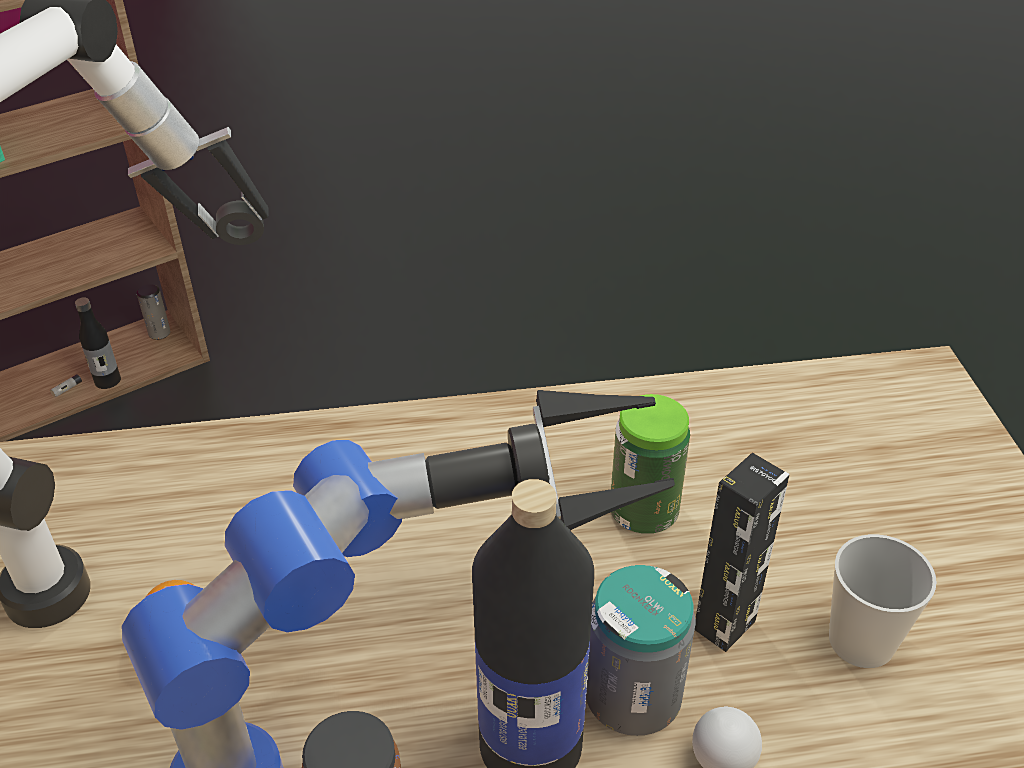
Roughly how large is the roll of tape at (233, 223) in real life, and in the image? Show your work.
Physical size: about 5.4 cm
Endpoints: (216, 223), (263, 223)
Apparent size = 263 - 216 = 47 px
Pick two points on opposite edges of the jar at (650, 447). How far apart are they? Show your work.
Physical size: about 14.4 cm
Endpoints: (639, 532), (657, 395)
Apparent size = sqrt((657 - 639)^2 + (532 - 395)^2) = 138 px
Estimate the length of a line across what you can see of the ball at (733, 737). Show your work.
Physical size: about 5.4 cm
Endpoints: (692, 737), (760, 737)
Apparent size = 760 - 692 = 68 px
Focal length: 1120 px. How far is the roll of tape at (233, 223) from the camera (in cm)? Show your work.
Distance from the camera = focal length * physical size / apparent size = 1120 * 5.4 / 47 = 128.7 cm
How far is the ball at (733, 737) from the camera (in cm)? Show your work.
Distance from the camera = focal length * physical size / apparent size = 1120 * 5.4 / 68 = 88.9 cm
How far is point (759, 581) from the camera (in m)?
1.00
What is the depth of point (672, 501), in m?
1.10
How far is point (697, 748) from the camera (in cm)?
91.6
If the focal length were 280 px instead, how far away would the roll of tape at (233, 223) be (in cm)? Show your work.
Distance from the camera = focal length * physical size / apparent size = 280 * 5.4 / 47 = 32.2 cm
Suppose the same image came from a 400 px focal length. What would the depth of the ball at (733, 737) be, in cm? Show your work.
Distance from the camera = focal length * physical size / apparent size = 400 * 5.4 / 68 = 31.8 cm
